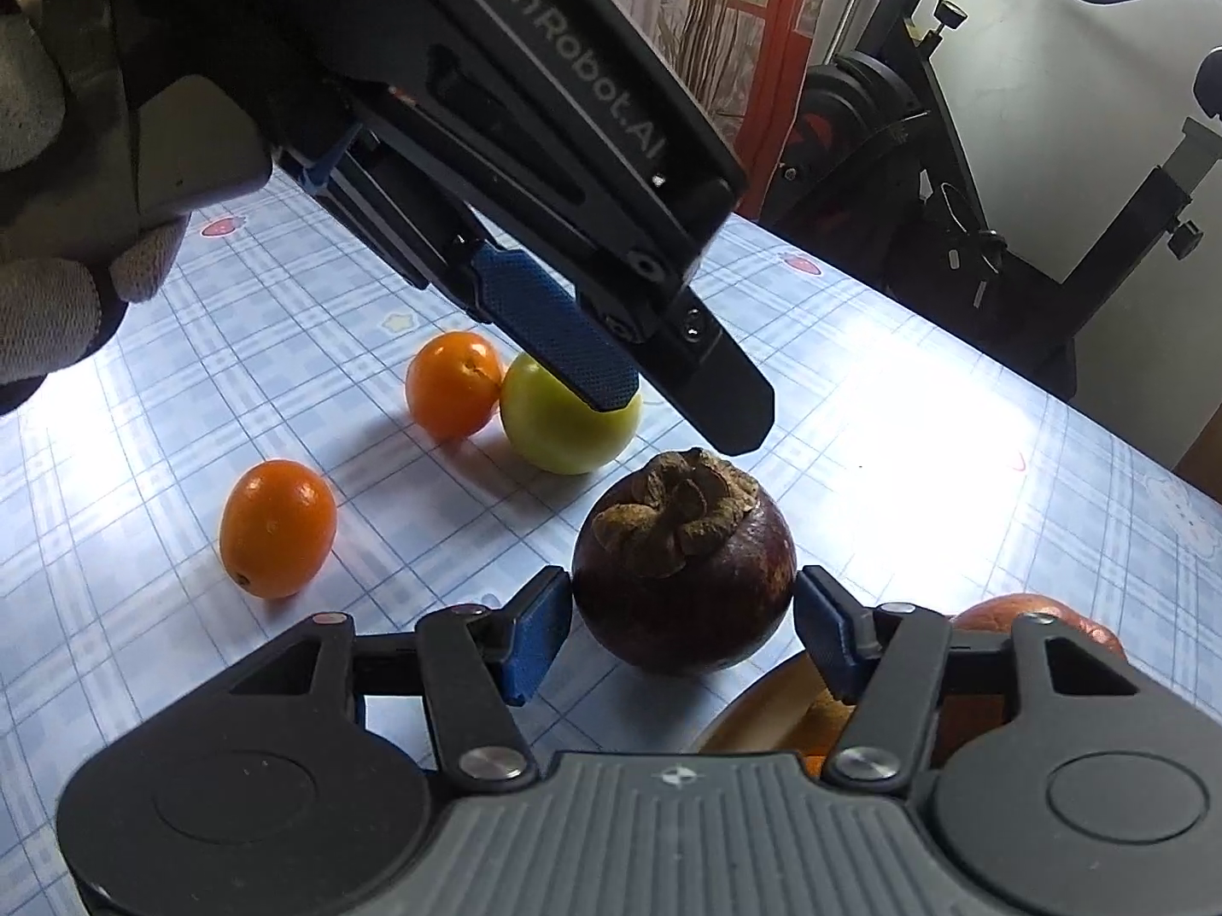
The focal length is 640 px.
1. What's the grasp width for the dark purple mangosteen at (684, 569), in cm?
4.7 centimeters.
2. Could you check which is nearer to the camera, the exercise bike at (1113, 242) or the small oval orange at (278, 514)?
The small oval orange.
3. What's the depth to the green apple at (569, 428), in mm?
194 millimeters.
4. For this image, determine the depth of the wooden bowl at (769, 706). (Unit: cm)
13.4 centimeters.
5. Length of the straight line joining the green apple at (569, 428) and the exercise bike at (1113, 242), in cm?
82.7 centimeters.
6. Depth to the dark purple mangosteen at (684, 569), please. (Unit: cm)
11.8 centimeters.
